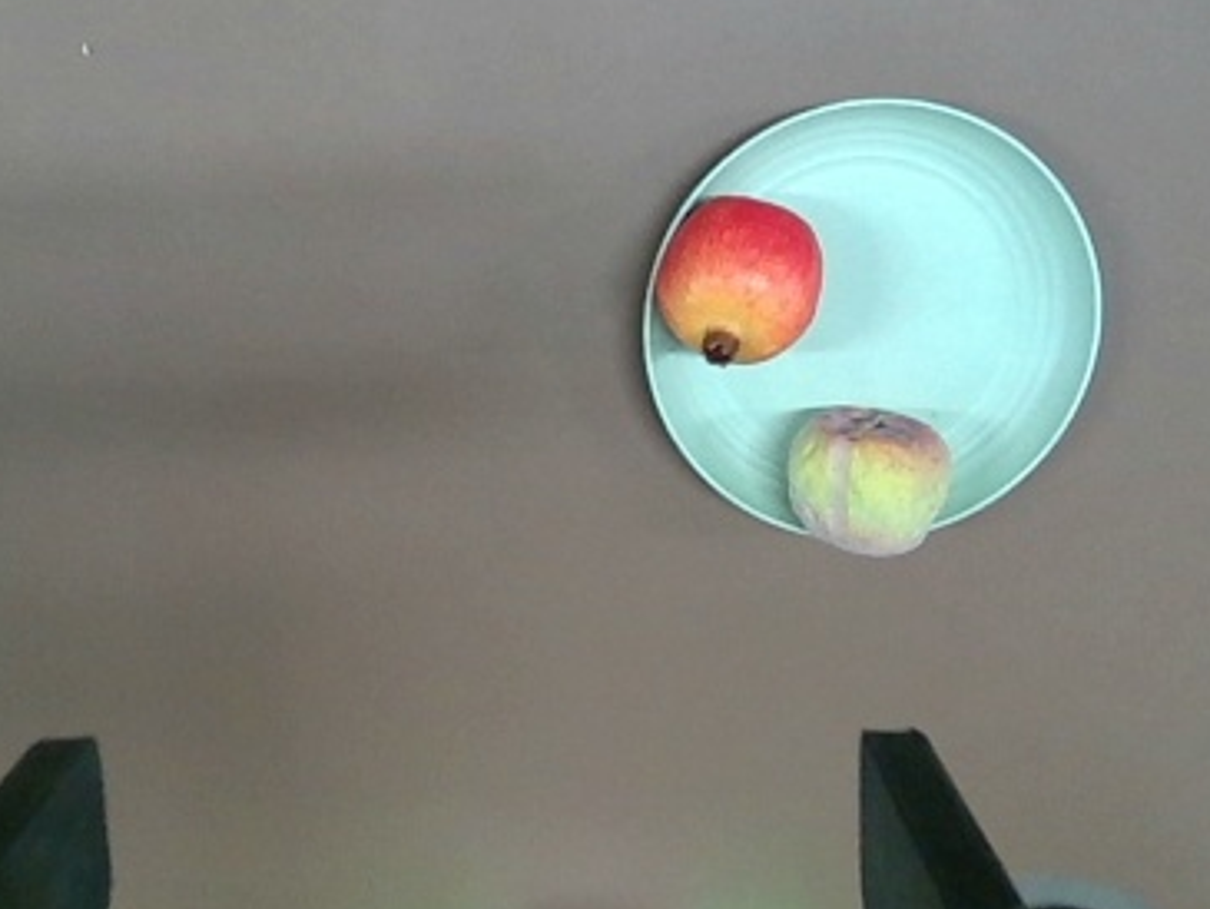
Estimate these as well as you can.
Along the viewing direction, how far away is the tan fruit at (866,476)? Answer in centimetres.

The tan fruit at (866,476) sits about 59.2 cm away.

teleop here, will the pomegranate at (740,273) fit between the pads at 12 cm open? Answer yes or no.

yes

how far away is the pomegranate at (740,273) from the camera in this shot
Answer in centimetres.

Depth: 55.4 cm.

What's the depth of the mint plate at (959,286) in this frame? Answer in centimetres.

63.5 cm, roughly.

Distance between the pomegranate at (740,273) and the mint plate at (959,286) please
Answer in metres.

I'd say 0.144 m.

